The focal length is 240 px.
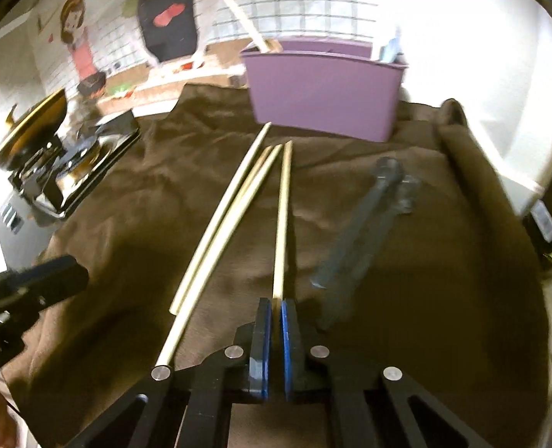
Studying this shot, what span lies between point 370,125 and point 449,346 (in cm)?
23.1

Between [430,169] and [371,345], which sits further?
[430,169]

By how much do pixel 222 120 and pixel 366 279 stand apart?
11.02 inches

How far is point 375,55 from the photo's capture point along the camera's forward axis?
211mm

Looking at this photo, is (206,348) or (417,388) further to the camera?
(206,348)

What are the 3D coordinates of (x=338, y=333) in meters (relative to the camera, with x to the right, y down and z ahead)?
(0.037, 0.064, 0.125)

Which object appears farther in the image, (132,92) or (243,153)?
(132,92)

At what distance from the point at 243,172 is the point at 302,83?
0.123 meters

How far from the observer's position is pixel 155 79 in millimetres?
430

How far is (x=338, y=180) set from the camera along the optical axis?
20.7cm

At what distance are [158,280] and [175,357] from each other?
2.45 inches

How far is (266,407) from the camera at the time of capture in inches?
3.90

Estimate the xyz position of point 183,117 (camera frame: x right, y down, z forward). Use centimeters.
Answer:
(-14.0, -16.6, 31.7)

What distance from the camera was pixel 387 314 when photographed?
128 mm

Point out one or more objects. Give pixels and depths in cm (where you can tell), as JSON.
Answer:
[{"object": "brown cloth", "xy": [413, 330], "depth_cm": 11.8}, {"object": "gold-rimmed pan", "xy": [32, 130]}, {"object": "purple holder", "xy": [324, 91], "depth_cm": 22.7}]

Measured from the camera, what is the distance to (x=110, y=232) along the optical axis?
19.7 cm

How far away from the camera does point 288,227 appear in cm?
17.9

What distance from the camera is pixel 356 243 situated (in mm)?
163
